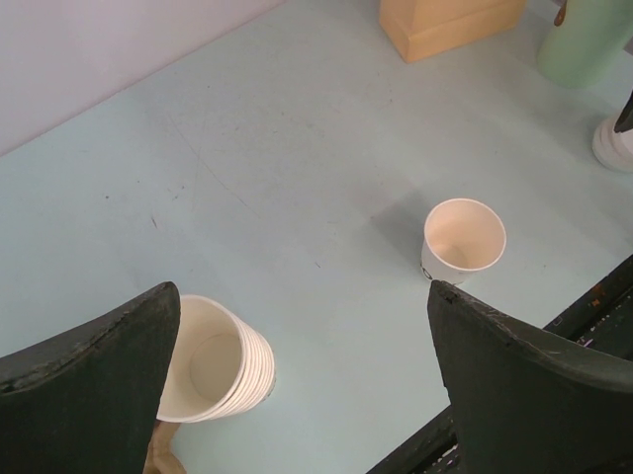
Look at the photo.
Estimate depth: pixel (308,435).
Around 0.497 metres.
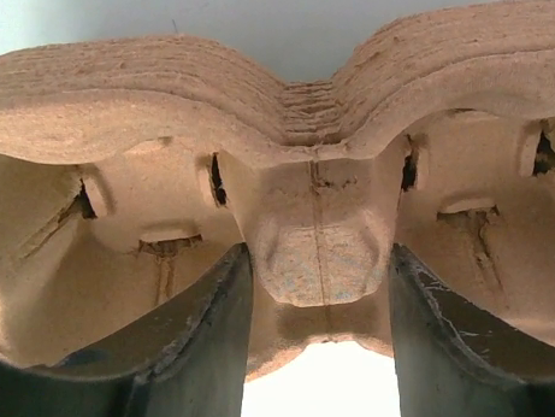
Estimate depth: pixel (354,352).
Around 0.294 metres.
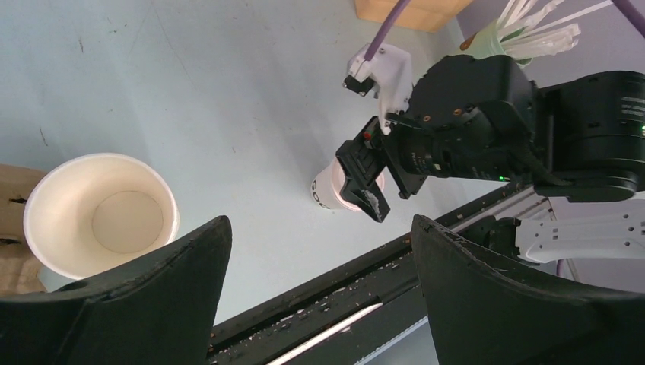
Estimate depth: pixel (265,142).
Around 0.541 metres.
